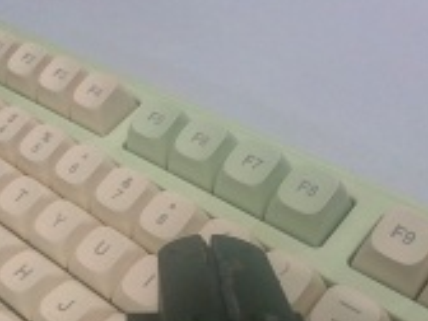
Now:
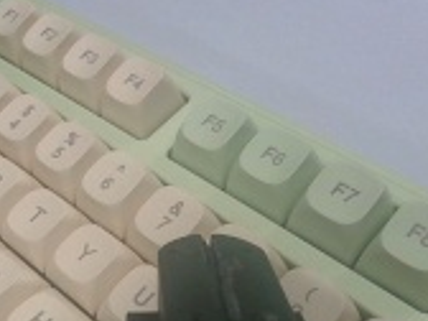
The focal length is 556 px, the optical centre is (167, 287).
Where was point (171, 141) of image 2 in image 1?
[125, 135]
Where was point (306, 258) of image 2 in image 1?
[229, 216]
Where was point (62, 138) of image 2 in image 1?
[39, 137]
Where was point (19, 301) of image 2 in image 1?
[8, 258]
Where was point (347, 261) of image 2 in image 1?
[258, 214]
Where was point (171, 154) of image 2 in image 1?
[126, 145]
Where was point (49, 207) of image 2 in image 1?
[30, 189]
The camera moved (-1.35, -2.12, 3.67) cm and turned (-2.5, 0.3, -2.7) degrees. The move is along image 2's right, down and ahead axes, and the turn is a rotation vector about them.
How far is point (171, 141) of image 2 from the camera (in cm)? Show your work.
Match in image 1: (125, 135)
Lens distortion: small
With the camera's turn undone = (125, 135) rotated by (2.5, -0.3, 2.7) degrees = (129, 107)
Disparity in x = 129 - 171 = -42 px
Pixels from centre = 129 - 167 = -38 px
Depth = (focal length * move right - pixels from centre * move ahead) / disparity = (556 * (-1.35) - (-38) * 3.67) / (-42) = (-750.6 - (-139.46)) / (-42) = -611.14 / (-42) = 14.6 cm
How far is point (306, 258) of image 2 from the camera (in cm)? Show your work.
Match in image 1: (229, 216)
Lens distortion: small
With the camera's turn undone = (229, 216) rotated by (2.5, -0.3, 2.7) degrees = (230, 194)
Disparity in x = 230 - 306 = -76 px
Pixels from centre = 230 - 167 = 63 px
Depth = (focal length * move right - pixels from centre * move ahead) / disparity = (556 * (-1.35) - 63 * 3.67) / (-76) = (-750.6 - 231.21) / (-76) = -981.81 / (-76) = 12.9 cm
